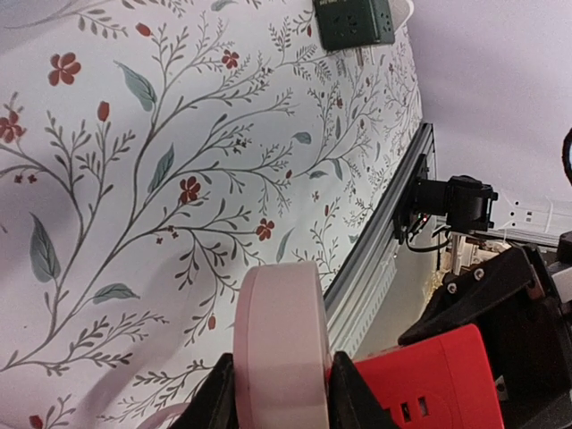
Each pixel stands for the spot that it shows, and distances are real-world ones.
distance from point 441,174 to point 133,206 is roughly seventy-one centimetres
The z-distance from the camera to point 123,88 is thirteen centimetres.
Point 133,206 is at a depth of fourteen centimetres.
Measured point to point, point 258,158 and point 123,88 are eleven centimetres apart.
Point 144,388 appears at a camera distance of fifteen centimetres.
